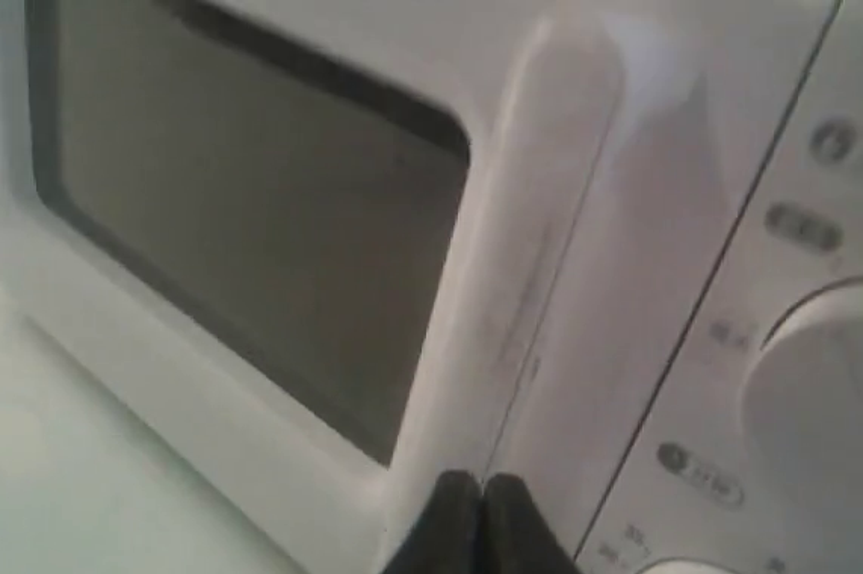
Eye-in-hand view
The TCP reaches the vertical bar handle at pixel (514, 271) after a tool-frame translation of 0.8 cm right, 3.1 cm up and 4.4 cm forward.
